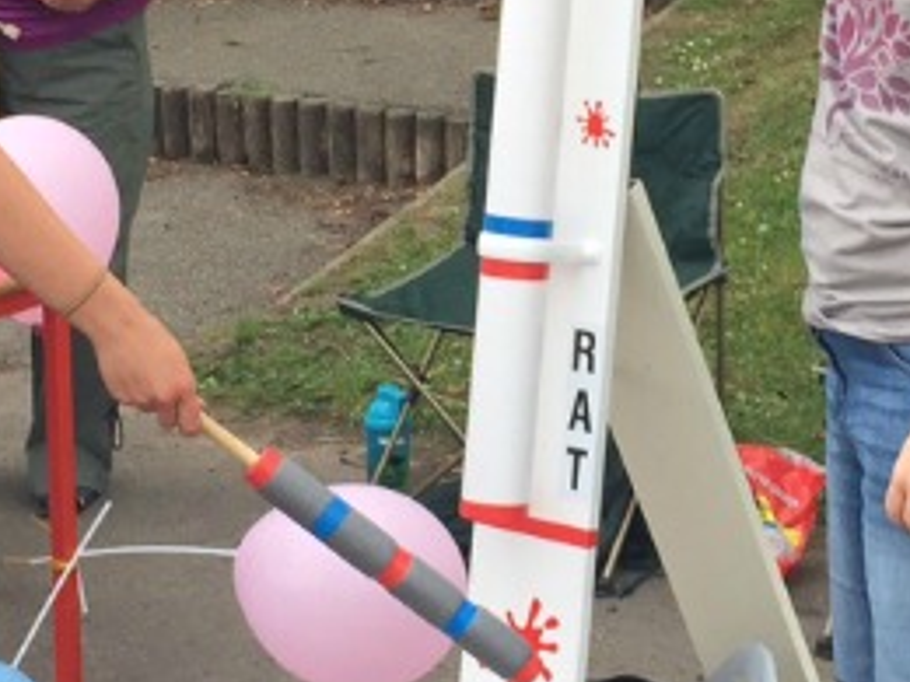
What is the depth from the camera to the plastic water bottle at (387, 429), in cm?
561.7
